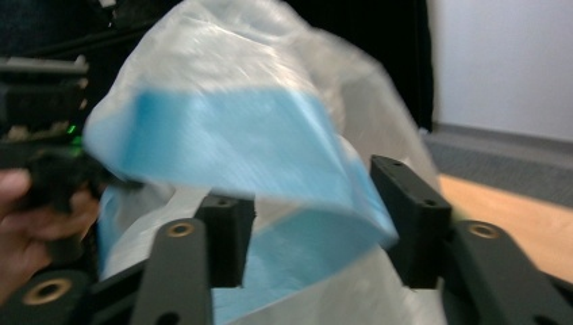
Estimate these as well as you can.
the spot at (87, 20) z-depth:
94 centimeters
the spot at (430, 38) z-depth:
167 centimeters
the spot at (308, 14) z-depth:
135 centimeters
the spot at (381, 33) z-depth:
141 centimeters
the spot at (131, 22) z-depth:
97 centimeters
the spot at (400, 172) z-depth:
9 centimeters
